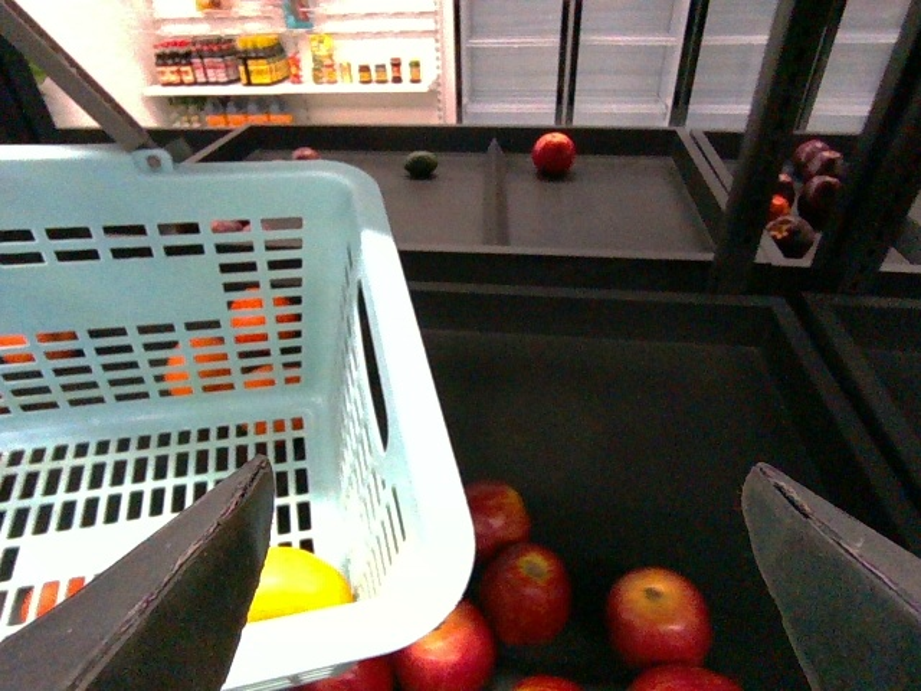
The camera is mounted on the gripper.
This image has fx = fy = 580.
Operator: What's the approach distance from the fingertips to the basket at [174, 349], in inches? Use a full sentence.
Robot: The along-axis distance from the fingertips to the basket at [174, 349] works out to 11.1 in.
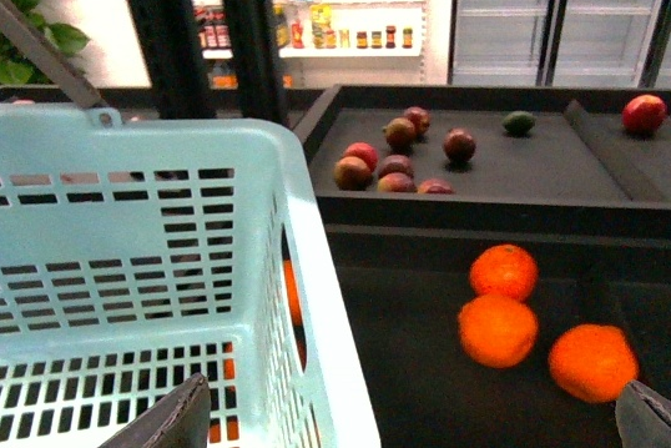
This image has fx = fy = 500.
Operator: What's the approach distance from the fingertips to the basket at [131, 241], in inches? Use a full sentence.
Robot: The along-axis distance from the fingertips to the basket at [131, 241] works out to 10.6 in.
